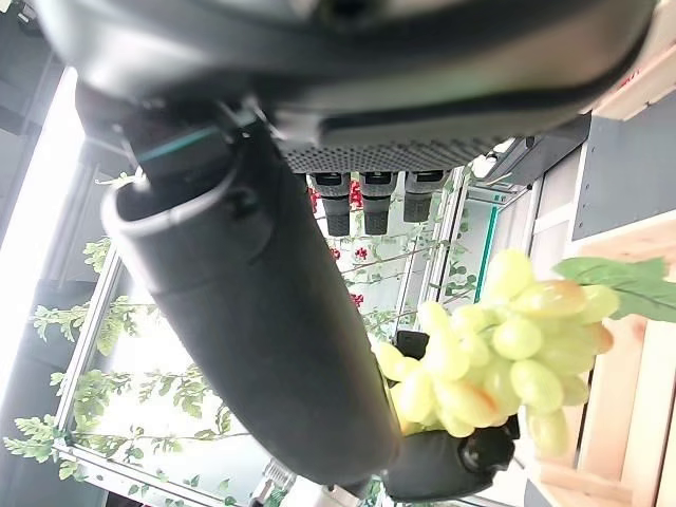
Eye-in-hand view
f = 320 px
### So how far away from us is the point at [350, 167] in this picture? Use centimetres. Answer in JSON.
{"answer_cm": 8.2}

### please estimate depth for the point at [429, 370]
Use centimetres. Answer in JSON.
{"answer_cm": 17.7}

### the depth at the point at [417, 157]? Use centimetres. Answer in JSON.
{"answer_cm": 7.5}

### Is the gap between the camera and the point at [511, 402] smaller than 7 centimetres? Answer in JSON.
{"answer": false}

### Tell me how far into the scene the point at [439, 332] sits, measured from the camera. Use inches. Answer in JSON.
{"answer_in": 7.5}

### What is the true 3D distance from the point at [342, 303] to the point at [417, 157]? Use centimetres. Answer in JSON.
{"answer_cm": 3.8}

